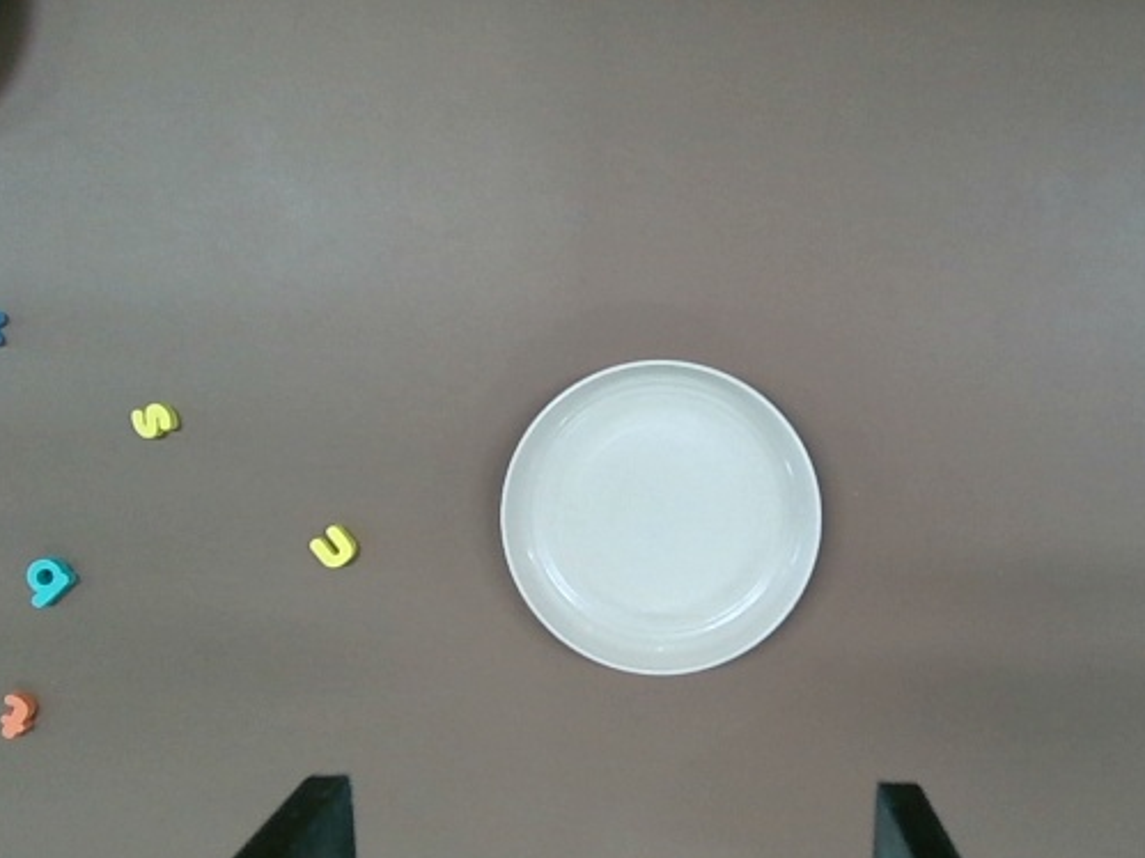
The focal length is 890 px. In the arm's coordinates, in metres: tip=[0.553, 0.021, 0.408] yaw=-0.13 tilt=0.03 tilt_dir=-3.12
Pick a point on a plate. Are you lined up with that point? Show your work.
Plate: at (661, 503)
Spot straight below the gripper: (676, 495)
Offset right in the image ≈ -0.009 m
Offset up in the image ≈ -0.005 m
Image right, in the arm's axes = (cos(yaw), sin(yaw)) = (cos(-0.13), sin(-0.13)) = (0.992, -0.130)
Image up, in the arm's axes = (-sin(yaw), cos(yaw)) = (0.130, 0.992)
Move = offset right × image right + offset up × image up = -0.009 × (0.992, -0.130) + (-0.005) × (0.130, 0.992) = (-0.010, -0.004) m
Target = tip + move = (0.553, 0.021) + (-0.010, -0.004) = (0.543, 0.017) m
Distance to move = √((-0.010)² + (-0.004)²) = 0.011 m
Lined up (within 0.02 m)? 0.011 < 0.02, so yes
